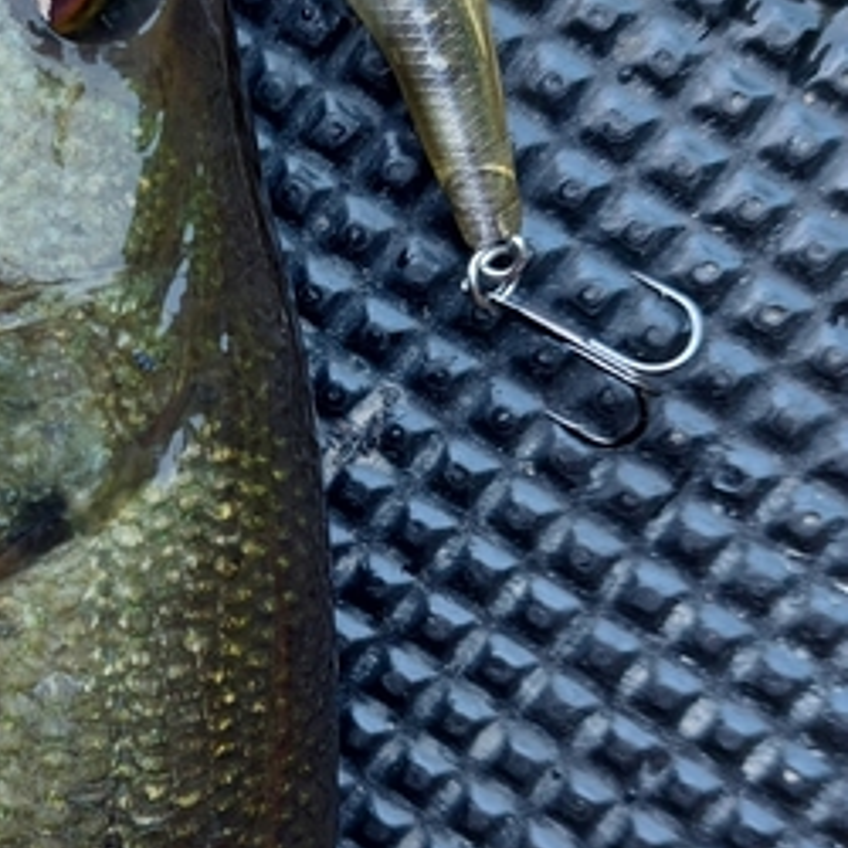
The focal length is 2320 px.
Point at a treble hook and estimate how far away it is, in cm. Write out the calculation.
Pixel: (598, 354)
Edge pixels: (469, 262), (656, 378)
Apparent size = sqrt((656 - 469)^2 + (378 - 262)^2) = 220 px
Real size ≈ 2.0 cm
Depth = focal length * real size / apparent size = 2320 * 2.0 / 220 = 21.1 cm
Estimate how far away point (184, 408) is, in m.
0.176
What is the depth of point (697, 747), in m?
0.218
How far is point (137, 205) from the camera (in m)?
0.175
